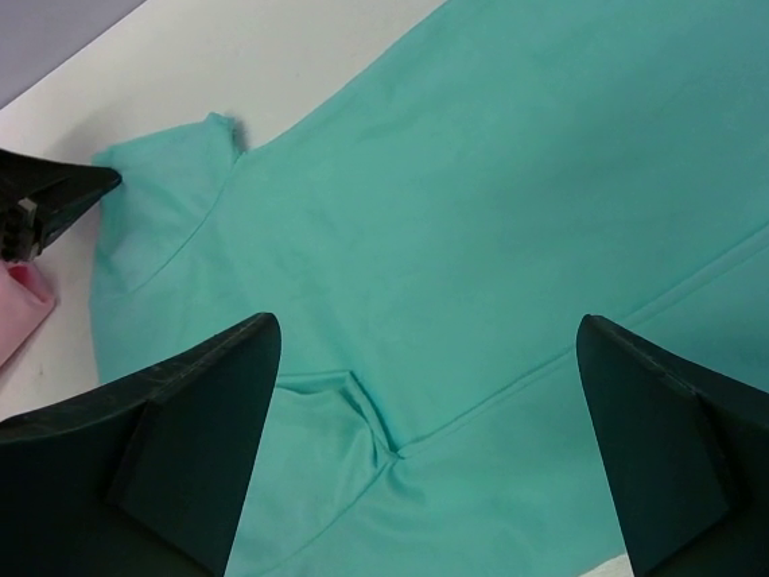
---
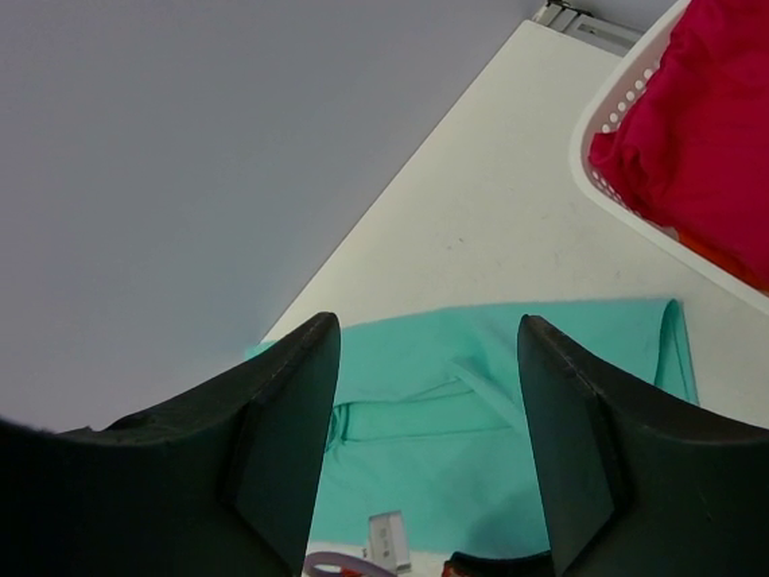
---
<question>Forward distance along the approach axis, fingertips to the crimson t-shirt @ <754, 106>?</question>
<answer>I'd say 23.4 centimeters.</answer>
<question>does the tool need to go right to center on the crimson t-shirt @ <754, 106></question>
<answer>Yes</answer>
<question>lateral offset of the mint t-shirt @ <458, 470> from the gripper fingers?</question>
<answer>Best guess: 3.1 centimeters right.</answer>
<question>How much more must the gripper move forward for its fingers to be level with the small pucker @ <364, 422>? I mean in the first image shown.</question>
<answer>5.1 centimeters along the approach axis.</answer>
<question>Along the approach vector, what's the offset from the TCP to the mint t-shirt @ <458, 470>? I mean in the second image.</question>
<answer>7.9 centimeters forward.</answer>
